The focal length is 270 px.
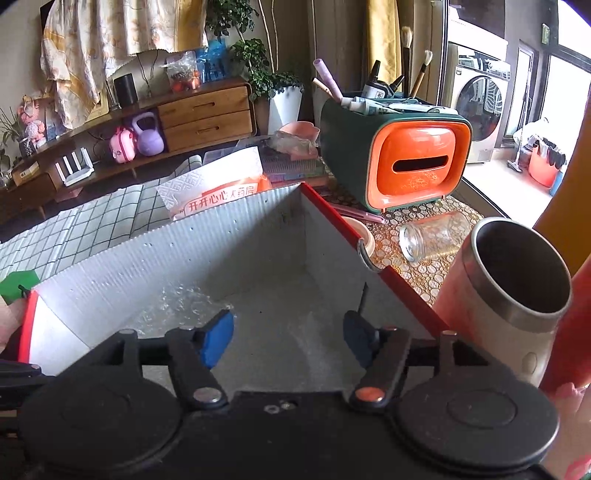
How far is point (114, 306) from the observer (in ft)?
0.700

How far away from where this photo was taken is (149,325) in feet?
0.749

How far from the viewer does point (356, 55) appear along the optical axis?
3.713 ft

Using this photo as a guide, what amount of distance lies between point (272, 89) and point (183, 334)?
1.457 m

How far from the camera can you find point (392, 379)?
6.2cm

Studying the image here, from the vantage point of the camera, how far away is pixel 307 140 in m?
0.371

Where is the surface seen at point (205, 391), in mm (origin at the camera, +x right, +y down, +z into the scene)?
(-20, 33, 57)

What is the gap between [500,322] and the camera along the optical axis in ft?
0.345

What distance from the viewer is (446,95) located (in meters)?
1.129

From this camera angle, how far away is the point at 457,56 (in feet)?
3.205

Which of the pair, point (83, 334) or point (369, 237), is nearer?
point (83, 334)

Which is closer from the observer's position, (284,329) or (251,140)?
(284,329)

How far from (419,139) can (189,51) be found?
1473mm

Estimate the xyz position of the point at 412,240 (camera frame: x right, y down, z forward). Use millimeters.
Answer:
(143, -13, 302)

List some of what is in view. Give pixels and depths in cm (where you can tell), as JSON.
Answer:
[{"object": "box", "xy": [207, 251], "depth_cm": 22.8}, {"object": "wrap", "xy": [174, 307], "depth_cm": 24.0}, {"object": "orange-fronted green organiser", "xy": [403, 163], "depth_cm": 29.8}, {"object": "fallen glass jar", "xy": [432, 236]}, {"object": "steel-lined cup", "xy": [510, 292]}]

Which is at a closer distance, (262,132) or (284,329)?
(284,329)

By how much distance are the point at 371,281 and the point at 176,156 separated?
1.630 m

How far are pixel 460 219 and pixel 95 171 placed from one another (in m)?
1.836
